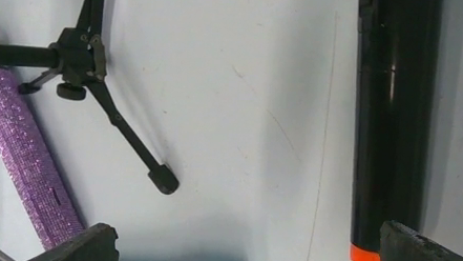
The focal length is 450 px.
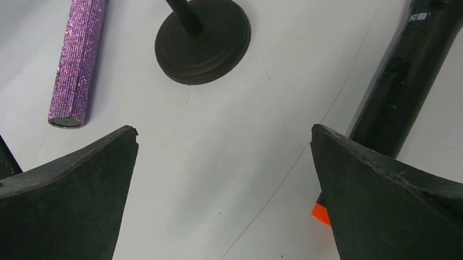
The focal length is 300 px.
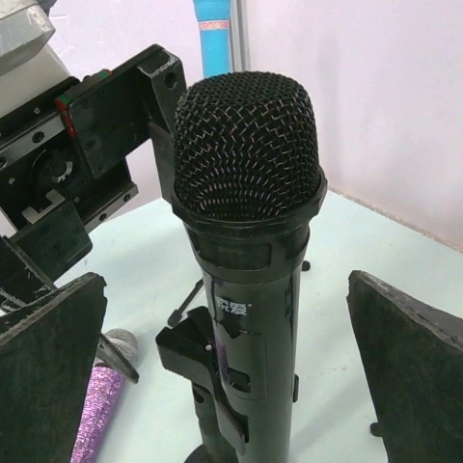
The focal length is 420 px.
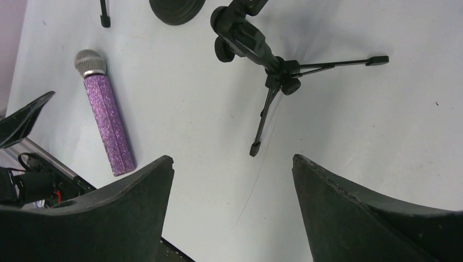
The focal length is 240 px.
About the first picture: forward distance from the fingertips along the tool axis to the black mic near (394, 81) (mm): 76
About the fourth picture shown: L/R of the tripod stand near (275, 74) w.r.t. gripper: right
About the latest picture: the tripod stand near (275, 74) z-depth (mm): 249
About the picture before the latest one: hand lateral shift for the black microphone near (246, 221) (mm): 6 to the right
